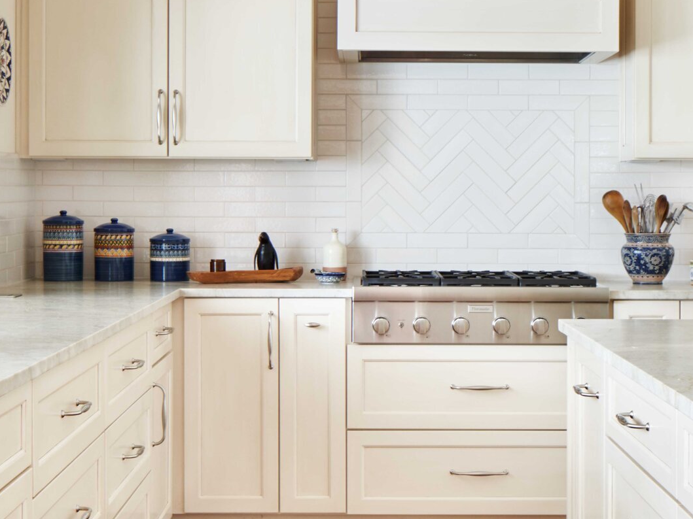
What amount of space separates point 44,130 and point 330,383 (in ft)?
4.68

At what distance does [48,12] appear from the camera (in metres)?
4.13

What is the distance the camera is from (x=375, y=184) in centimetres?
441

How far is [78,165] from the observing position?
4441 millimetres

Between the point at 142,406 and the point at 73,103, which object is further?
the point at 73,103

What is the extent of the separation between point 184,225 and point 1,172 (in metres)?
0.74

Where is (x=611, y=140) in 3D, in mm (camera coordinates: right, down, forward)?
(1062, -476, 4380)

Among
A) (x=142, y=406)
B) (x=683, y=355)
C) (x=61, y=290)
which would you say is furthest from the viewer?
(x=61, y=290)

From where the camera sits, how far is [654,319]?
306 centimetres

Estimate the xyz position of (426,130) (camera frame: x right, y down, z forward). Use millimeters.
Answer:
(320, -515, 4387)

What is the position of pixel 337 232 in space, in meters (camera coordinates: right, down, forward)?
(-0.03, -0.11, 4.36)

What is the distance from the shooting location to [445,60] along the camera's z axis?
4.27 m

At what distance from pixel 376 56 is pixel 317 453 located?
1491 mm

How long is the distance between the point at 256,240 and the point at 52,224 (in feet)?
2.57

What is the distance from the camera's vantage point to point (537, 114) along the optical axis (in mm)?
4375

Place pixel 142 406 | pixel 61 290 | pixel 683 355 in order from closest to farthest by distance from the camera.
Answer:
pixel 683 355
pixel 142 406
pixel 61 290

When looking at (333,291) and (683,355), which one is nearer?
(683,355)

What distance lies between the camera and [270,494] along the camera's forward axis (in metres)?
3.94

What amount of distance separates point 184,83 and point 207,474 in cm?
142

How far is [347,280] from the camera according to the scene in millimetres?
4225

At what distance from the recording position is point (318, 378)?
389cm

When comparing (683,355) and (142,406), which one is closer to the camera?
(683,355)

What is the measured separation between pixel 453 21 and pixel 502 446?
59.3 inches
